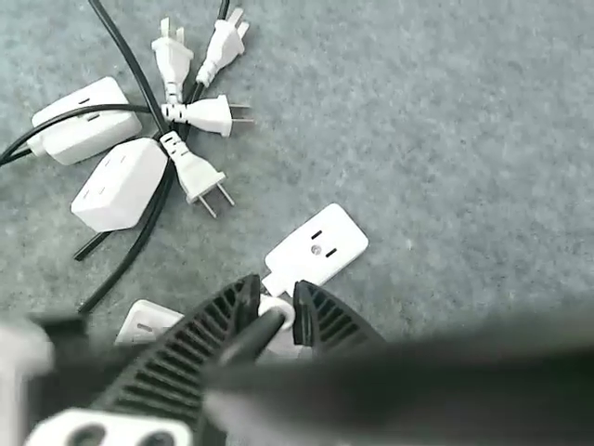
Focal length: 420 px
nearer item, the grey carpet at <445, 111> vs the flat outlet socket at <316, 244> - The flat outlet socket.
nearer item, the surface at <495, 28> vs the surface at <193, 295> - The surface at <193, 295>.
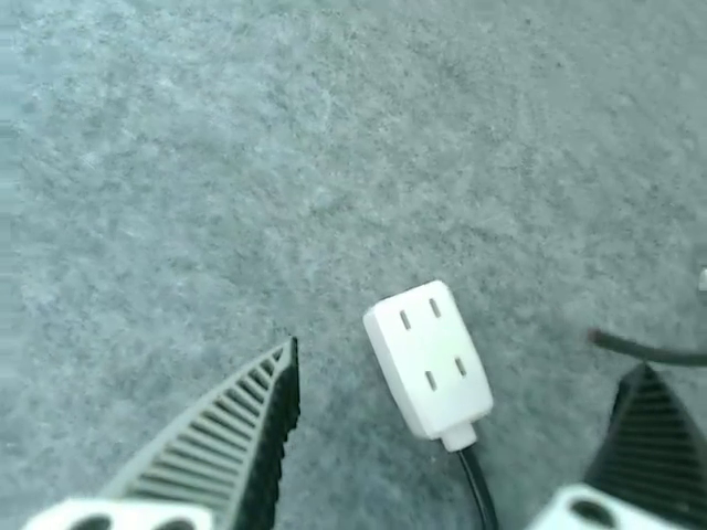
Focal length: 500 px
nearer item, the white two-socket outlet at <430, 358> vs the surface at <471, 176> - The white two-socket outlet at <430, 358>.
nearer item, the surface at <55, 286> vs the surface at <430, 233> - The surface at <55, 286>.
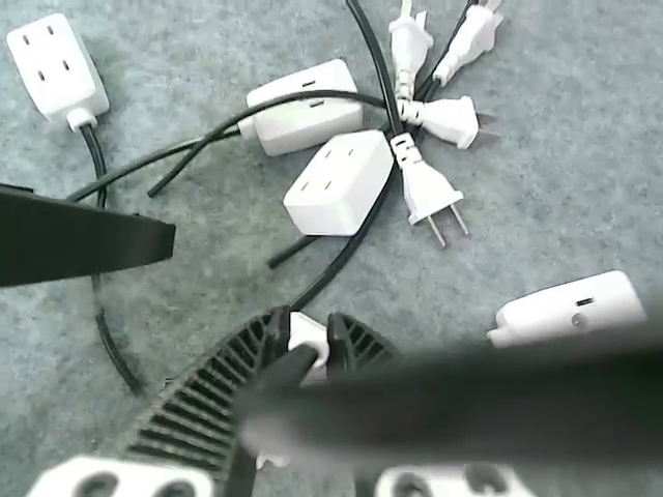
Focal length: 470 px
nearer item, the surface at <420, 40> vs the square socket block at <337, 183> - The square socket block at <337, 183>.
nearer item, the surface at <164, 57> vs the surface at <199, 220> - The surface at <199, 220>.
